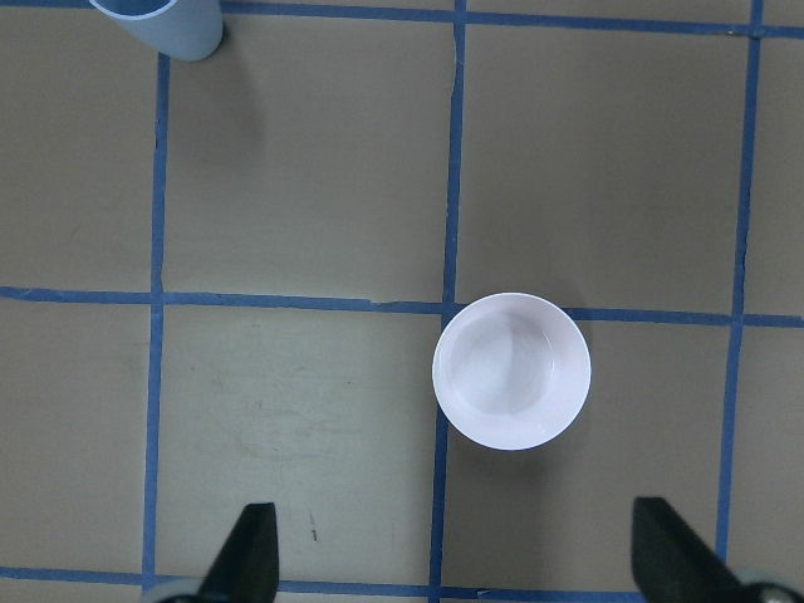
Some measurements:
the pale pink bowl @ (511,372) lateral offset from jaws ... Right 0.072 metres
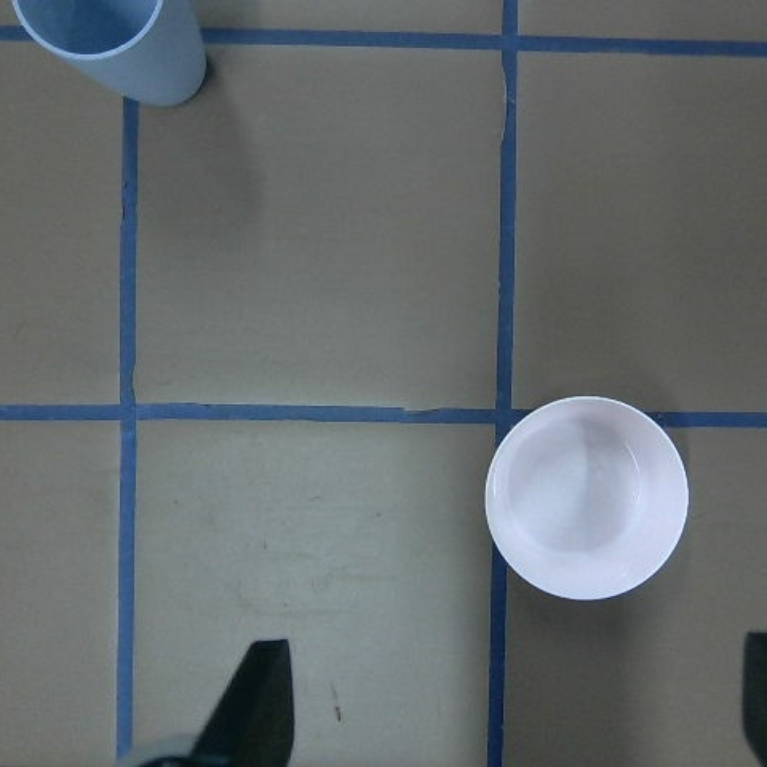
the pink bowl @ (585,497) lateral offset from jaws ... Right 0.068 metres
